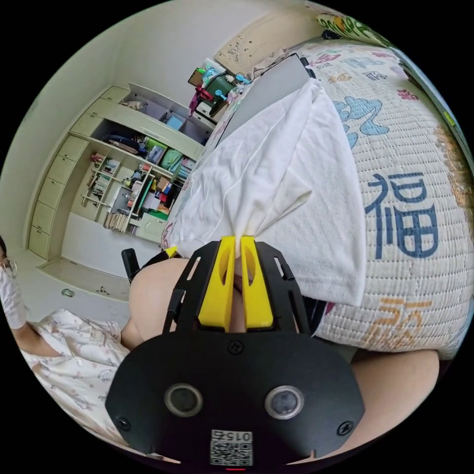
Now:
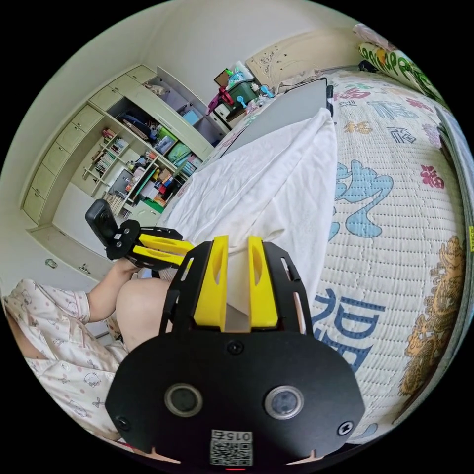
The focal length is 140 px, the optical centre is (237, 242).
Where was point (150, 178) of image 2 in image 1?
[149, 189]
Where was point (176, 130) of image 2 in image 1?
[163, 137]
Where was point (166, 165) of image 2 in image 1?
[161, 173]
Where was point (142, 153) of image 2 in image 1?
[136, 168]
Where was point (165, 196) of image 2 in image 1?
[167, 204]
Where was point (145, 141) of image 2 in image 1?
[136, 155]
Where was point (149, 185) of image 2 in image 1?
[149, 197]
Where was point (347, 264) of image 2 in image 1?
[377, 153]
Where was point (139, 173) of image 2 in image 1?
[138, 187]
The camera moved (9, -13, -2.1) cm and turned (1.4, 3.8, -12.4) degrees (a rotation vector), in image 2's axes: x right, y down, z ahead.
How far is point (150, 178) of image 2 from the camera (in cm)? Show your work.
Match in image 1: (149, 189)
Lens distortion: too large to triangulate
Depth by eye: about 315.5 cm
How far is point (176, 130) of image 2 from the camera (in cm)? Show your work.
Match in image 1: (163, 137)
Lens distortion: too large to triangulate
Depth by eye: about 272.7 cm
